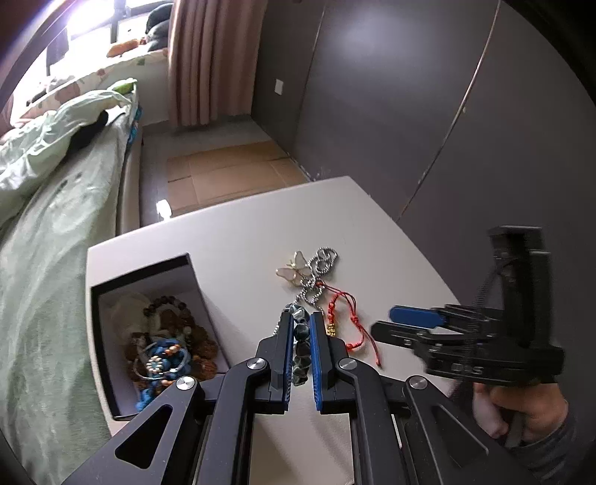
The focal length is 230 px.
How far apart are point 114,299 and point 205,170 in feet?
3.476

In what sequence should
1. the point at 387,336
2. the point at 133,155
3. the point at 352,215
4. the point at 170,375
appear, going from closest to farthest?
the point at 170,375, the point at 387,336, the point at 352,215, the point at 133,155

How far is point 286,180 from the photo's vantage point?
107.7 cm

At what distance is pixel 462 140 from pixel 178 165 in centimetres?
125.7

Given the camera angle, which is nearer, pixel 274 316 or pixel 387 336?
pixel 387 336

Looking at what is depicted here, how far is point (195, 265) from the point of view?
0.237 m

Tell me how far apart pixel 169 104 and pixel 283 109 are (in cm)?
74.4

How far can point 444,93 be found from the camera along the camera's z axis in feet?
1.307

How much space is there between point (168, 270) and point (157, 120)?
164.8 centimetres

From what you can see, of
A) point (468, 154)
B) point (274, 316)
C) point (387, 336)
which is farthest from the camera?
point (468, 154)

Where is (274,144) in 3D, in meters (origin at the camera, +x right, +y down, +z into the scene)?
(-0.155, -0.703, 1.282)

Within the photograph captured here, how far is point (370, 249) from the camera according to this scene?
0.295 meters

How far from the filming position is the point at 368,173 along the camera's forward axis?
774 mm

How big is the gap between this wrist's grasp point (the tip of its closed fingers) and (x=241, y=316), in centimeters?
10.4

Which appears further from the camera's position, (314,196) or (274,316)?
(314,196)

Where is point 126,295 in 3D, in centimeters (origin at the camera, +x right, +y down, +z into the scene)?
(-15.6, 3.2, 16.1)

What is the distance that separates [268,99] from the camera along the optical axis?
1.187 metres

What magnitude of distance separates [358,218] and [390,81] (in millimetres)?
578

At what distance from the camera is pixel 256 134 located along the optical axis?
1342mm

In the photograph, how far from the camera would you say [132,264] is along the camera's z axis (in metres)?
0.218

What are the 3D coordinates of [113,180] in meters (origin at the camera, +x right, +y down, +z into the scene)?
(-0.447, -0.190, 0.392)

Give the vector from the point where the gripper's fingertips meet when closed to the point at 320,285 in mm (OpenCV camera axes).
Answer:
(23, -6, 119)

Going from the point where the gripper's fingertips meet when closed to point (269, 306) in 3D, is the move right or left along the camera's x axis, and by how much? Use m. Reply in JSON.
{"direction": "left", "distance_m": 0.031}

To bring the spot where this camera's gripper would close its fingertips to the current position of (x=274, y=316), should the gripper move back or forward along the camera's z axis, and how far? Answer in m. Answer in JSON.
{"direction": "forward", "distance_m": 0.091}

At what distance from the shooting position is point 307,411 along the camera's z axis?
171mm

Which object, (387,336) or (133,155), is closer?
(387,336)

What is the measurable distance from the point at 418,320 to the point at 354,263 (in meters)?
0.107
